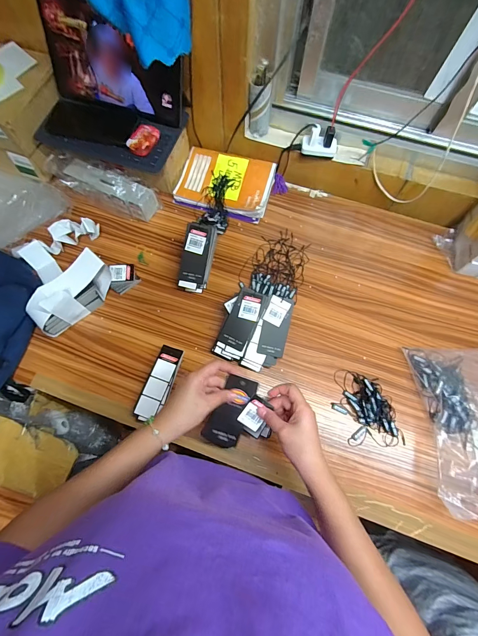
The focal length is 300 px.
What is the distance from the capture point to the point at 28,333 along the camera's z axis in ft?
1.888

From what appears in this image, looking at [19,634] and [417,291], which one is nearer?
[19,634]

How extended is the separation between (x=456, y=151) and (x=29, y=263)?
0.910m

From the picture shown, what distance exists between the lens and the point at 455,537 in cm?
48.9

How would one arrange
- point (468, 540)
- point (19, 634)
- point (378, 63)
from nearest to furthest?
point (19, 634) → point (468, 540) → point (378, 63)

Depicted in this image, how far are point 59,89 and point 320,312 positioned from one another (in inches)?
27.91

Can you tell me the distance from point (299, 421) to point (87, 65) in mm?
745

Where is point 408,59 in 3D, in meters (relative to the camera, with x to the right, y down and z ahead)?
(0.300, -0.459, 0.540)

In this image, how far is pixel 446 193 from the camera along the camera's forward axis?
65.9cm

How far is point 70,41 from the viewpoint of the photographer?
56.0cm

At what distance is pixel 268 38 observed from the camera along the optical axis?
535 millimetres

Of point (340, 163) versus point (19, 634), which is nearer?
point (19, 634)

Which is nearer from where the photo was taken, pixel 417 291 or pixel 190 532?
pixel 190 532

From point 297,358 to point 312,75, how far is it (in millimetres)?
551

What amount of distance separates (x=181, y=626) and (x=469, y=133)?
0.937m

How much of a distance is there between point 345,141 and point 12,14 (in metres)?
0.714

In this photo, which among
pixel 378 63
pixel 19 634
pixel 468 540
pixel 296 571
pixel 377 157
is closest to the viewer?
pixel 19 634

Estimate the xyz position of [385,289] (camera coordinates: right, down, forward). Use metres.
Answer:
(0.303, -0.059, 0.631)

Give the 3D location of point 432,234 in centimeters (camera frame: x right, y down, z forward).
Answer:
(42.4, -18.3, 66.7)

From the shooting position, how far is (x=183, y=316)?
1.975 feet

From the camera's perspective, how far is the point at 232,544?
23.4 cm

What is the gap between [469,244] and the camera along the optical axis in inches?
24.13

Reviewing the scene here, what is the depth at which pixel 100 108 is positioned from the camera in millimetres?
680
